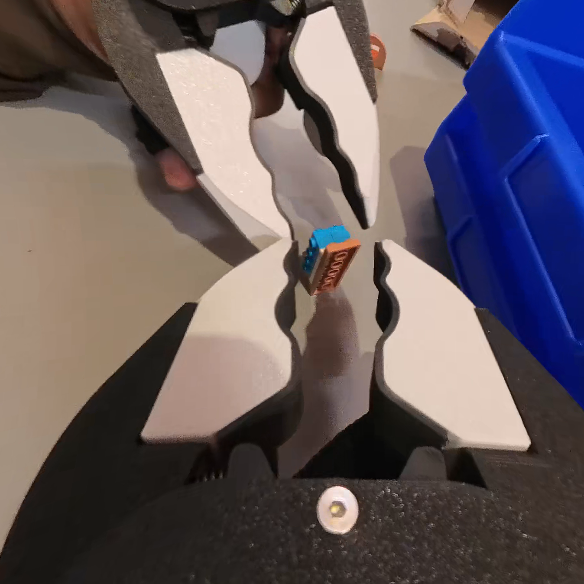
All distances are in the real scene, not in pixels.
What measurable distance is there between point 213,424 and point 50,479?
25mm

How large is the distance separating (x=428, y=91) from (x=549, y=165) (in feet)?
0.692

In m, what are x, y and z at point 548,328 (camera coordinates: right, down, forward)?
(0.098, 0.013, 0.122)

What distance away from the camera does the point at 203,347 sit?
85 mm

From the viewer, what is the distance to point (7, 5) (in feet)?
0.586

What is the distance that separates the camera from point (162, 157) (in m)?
0.168

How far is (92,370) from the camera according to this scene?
16.7cm

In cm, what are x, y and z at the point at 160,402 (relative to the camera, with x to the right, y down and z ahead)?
(-2.4, 2.1, 7.4)

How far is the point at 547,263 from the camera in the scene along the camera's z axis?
4.53 inches

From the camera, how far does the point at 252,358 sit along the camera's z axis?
0.081 meters

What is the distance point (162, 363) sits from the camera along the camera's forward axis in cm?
8.2

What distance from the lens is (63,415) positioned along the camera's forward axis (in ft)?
0.521

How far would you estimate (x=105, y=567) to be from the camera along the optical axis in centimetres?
5.0

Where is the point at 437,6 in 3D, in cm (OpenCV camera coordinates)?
(15.8, -31.0, 33.5)

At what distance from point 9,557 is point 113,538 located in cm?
1.5

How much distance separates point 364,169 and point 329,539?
13.8 cm
